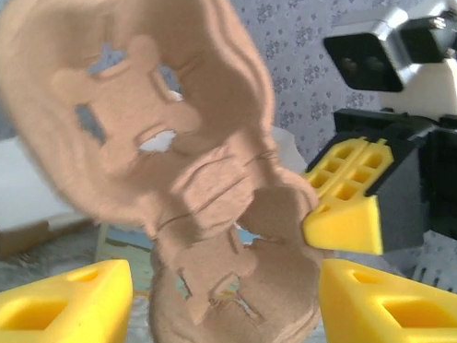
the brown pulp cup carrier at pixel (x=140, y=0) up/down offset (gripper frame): Up by 0.060 metres.
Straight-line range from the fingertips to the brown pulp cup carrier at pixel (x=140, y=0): 0.125 metres.
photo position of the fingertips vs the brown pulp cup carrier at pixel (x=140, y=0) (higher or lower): Lower.
